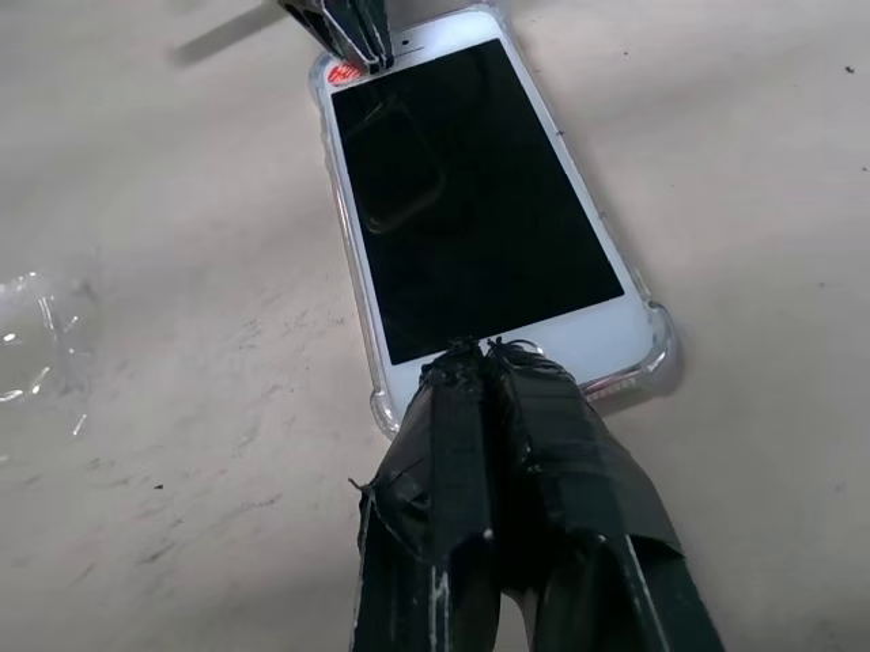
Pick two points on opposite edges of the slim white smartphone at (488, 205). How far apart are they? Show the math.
True size: about 5.5 cm
Endpoints: (347, 238), (583, 183)
Size in the image = sqrt((583 - 347)^2 + (238 - 183)^2) = 242 px
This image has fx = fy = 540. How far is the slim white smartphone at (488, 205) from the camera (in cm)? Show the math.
Distance = focal length * true size / size in the image = 540 * 5.5 / 242 = 12.3 cm
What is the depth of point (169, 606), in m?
0.10
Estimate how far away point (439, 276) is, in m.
0.12
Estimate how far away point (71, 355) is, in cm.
13.1
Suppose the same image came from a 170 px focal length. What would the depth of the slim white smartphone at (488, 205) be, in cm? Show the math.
Distance = focal length * true size / size in the image = 170 * 5.5 / 242 = 3.9 cm
